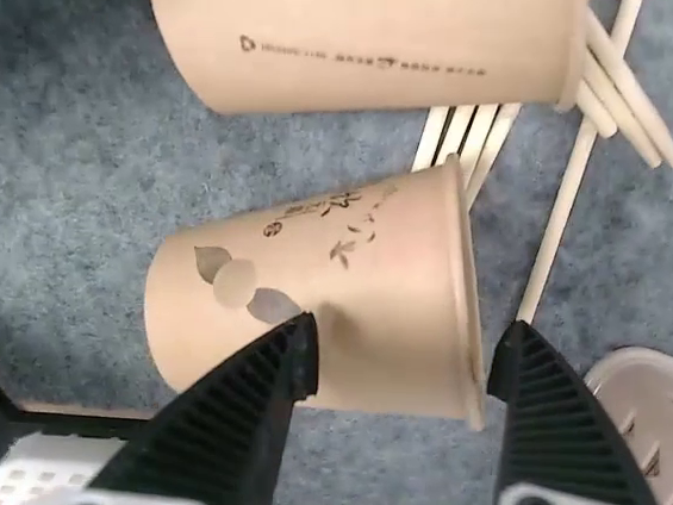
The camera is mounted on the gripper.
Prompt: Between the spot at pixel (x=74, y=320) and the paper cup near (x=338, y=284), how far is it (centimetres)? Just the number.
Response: 11.3

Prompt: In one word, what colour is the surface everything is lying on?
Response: Grey

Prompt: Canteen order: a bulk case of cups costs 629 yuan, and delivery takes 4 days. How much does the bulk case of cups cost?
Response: The bulk case of cups costs 629 yuan.

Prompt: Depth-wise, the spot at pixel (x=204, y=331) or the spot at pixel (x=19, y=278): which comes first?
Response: spot at pixel (x=204, y=331)

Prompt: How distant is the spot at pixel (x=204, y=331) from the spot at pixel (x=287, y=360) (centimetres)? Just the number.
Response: 6.0

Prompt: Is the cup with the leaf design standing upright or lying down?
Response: It is lying on its side.

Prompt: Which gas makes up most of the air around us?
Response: Nitrogen

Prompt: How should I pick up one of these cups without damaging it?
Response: Grip it gently, without squeezing

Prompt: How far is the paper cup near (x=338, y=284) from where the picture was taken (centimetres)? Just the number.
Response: 14.4

